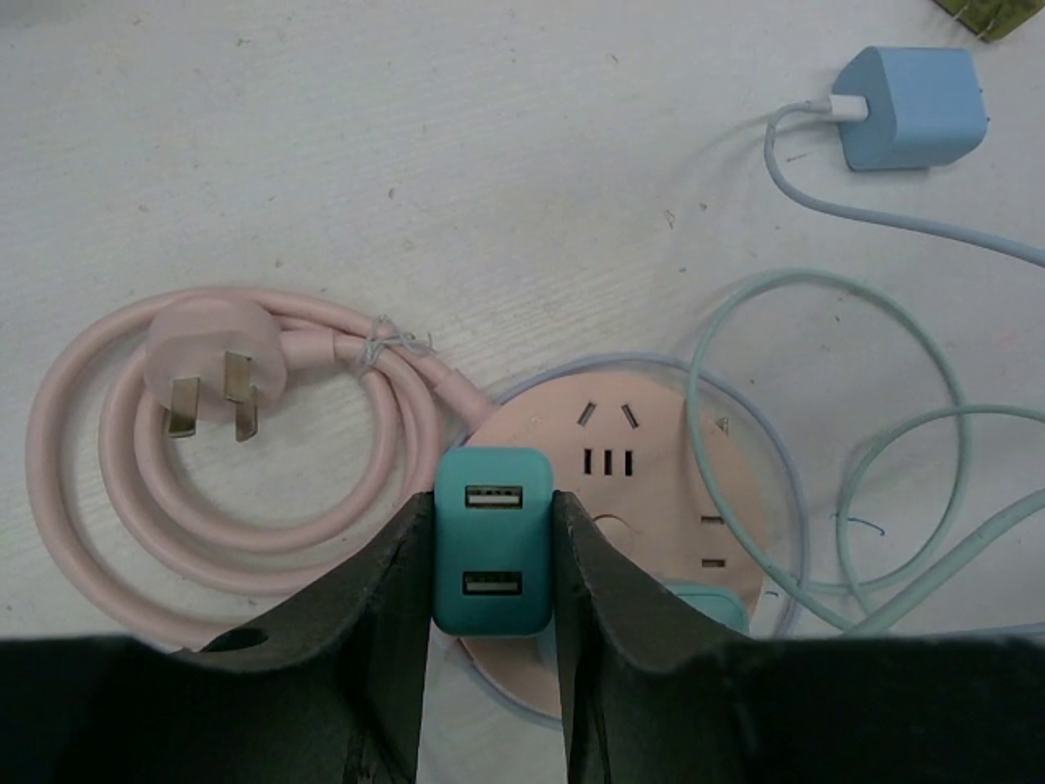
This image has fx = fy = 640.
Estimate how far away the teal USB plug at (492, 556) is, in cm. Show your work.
Real span ≈ 3.9 cm
Edge pixels: (491, 636), (494, 448)
Span in the image = √((494 - 491)² + (636 - 448)²) = 188 px
Depth = focal length · real span / span in the image = 640 · 3.9 / 188 = 13.3 cm
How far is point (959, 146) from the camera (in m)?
0.24
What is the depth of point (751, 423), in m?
0.23
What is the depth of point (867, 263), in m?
0.25
